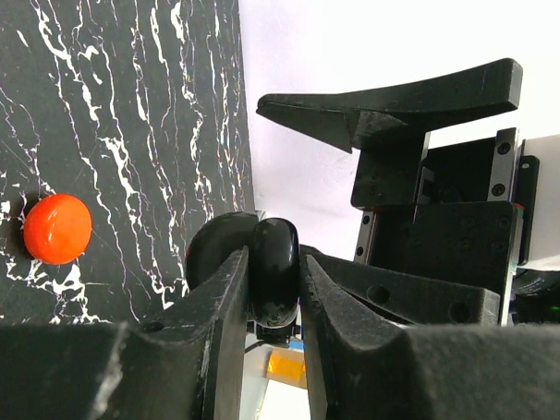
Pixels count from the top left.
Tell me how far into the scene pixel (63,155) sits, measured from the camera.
266mm

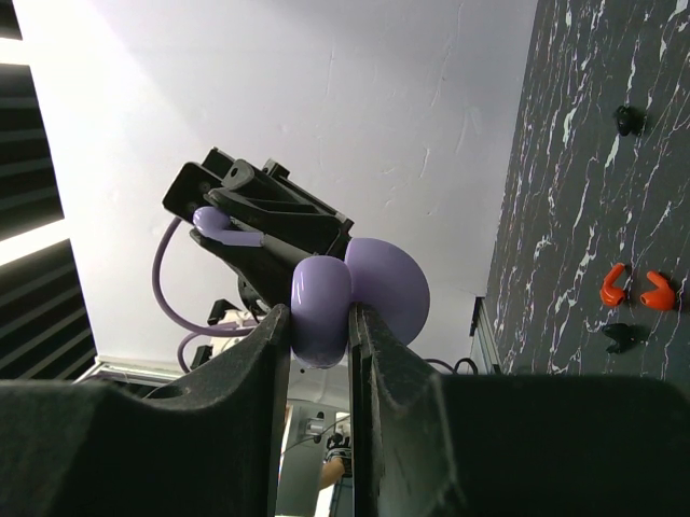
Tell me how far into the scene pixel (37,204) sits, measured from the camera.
2074mm

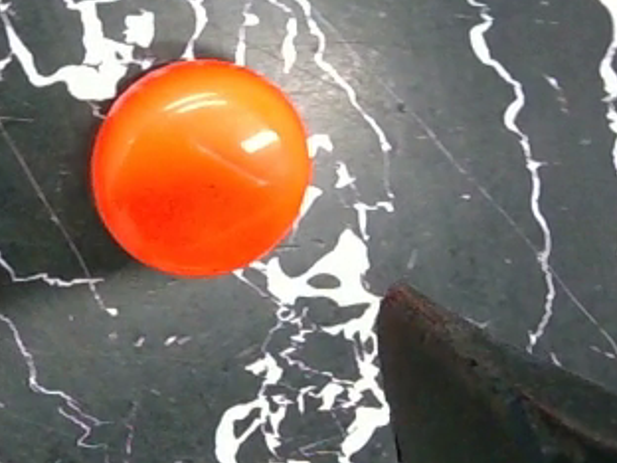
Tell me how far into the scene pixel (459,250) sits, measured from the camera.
221mm

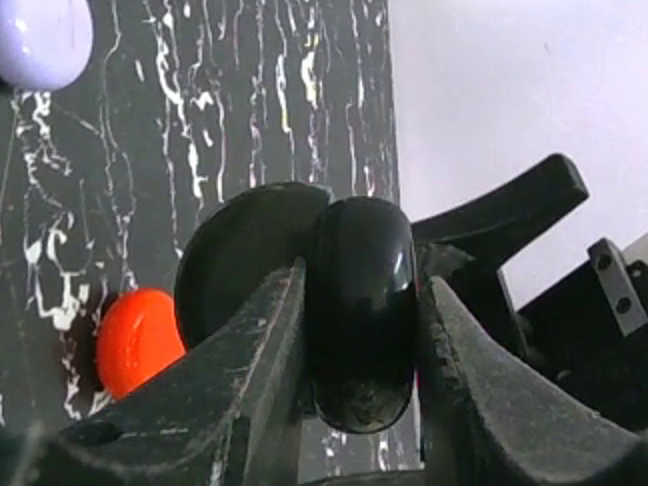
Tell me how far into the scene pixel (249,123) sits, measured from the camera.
476mm

